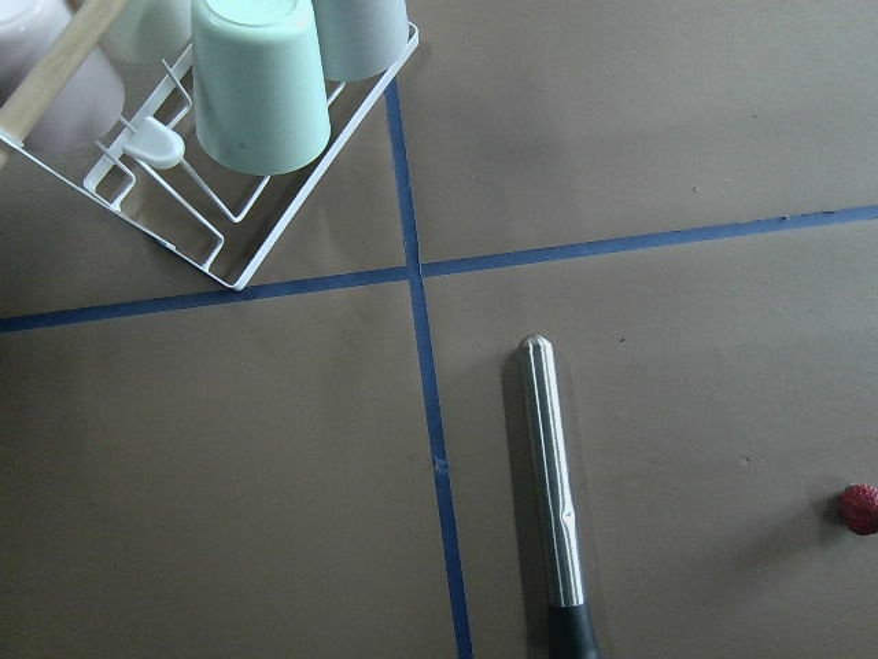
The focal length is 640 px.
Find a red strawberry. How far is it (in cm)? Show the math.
Position in the image: (860, 522)
Endpoints: (858, 485), (858, 534)
Span in the image = 534 − 485 = 49 px
Real span ≈ 3.1 cm
Depth = focal length × real span ÷ span in the image = 640 × 3.1 ÷ 49 = 40.5 cm
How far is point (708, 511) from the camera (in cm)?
42.5
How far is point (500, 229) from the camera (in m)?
0.447
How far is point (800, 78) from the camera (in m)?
0.462
